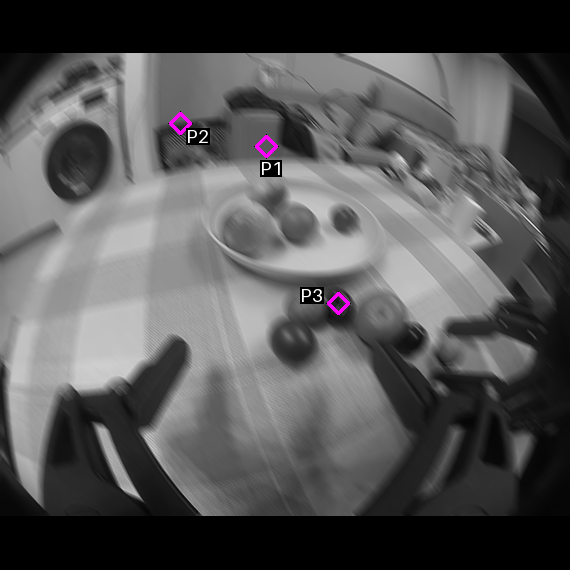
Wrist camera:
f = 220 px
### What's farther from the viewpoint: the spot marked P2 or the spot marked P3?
The spot marked P2.

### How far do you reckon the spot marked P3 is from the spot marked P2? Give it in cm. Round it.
175 centimeters.

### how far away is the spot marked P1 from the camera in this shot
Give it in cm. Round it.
96 centimeters.

